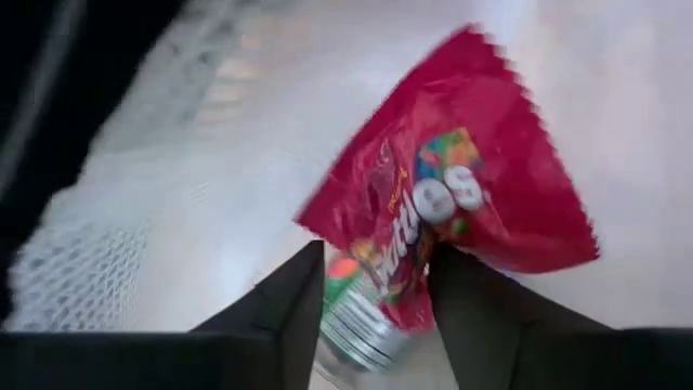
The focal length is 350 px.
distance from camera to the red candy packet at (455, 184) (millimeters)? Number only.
91
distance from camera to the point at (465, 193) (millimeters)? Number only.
91
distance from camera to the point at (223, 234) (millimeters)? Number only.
311
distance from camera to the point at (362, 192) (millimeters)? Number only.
104
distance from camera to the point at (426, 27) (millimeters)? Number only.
309
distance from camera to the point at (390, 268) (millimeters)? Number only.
101
